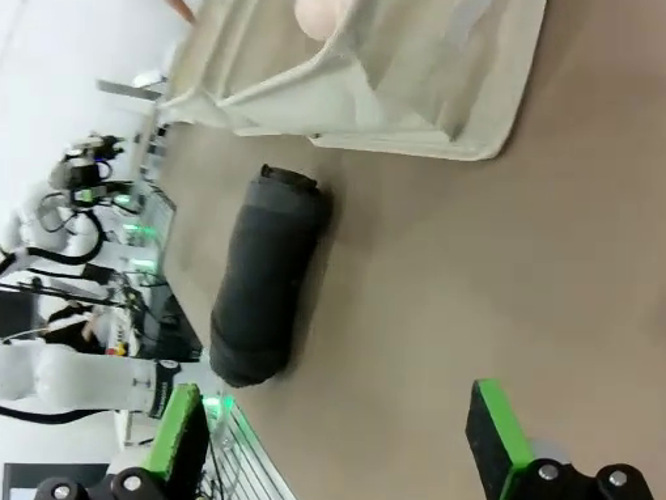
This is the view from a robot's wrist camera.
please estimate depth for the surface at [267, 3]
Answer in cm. 44.3 cm
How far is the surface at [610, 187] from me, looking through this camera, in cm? 21.2 cm
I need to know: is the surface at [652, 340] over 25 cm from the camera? no
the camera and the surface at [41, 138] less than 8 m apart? yes
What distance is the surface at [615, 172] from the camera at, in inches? 8.3 in
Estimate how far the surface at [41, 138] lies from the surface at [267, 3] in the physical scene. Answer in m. 4.251 m
